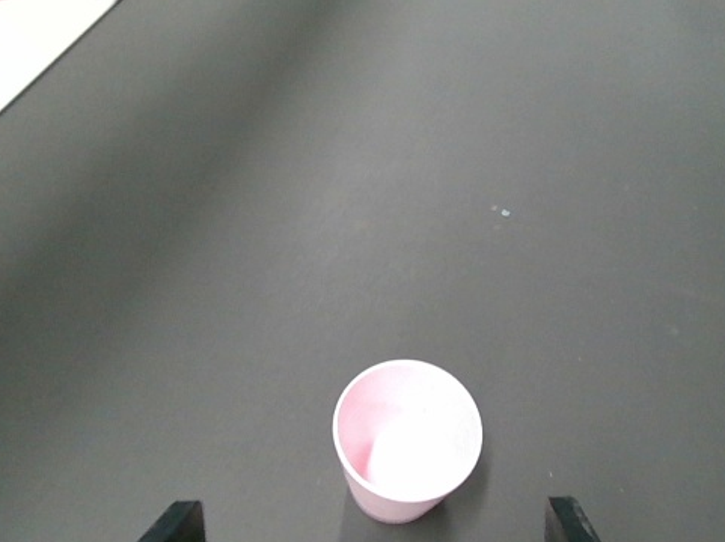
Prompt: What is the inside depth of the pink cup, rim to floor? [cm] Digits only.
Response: 7.7

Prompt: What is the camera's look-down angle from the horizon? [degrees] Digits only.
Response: 52

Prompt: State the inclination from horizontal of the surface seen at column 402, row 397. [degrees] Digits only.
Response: 85

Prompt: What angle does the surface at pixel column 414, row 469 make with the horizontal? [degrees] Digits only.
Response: 7

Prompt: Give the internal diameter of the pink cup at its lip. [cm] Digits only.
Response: 7.0

